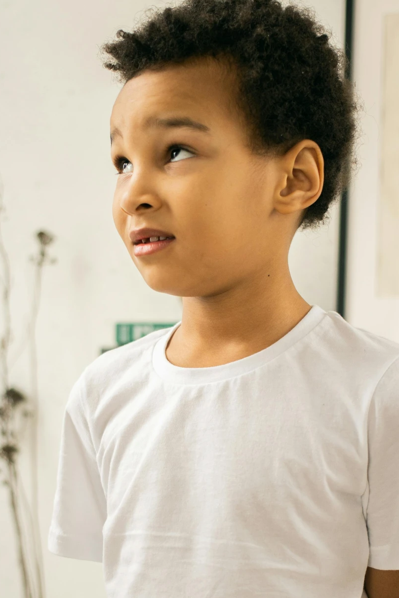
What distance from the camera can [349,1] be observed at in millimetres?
1724

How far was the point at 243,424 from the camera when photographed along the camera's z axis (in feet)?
2.57

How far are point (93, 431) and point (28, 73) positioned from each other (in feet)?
4.14

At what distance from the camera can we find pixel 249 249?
802 millimetres

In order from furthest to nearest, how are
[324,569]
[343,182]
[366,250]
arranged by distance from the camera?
[366,250]
[343,182]
[324,569]

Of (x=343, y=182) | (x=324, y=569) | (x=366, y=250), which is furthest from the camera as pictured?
(x=366, y=250)

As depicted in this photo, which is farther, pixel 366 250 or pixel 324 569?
pixel 366 250

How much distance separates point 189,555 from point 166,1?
55.3 inches

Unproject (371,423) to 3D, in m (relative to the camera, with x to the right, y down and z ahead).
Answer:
(0.15, 0.11, 0.76)

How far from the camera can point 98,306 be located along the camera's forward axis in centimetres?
188

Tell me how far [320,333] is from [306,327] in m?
0.01

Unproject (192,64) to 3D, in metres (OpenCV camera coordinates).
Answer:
(-0.01, -0.21, 0.80)

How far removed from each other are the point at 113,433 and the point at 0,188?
1.22 meters

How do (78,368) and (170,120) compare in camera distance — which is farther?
(78,368)

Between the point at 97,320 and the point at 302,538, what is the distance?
119cm

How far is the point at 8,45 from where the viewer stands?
1980mm

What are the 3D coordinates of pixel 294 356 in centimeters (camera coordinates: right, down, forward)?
(9, 5, 81)

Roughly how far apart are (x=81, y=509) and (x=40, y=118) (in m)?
1.20

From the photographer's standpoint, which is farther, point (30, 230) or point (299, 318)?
point (30, 230)

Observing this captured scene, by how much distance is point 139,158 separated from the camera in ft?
2.59

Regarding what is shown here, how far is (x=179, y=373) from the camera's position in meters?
0.84

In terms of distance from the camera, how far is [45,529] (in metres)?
1.89

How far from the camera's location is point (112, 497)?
33.3 inches
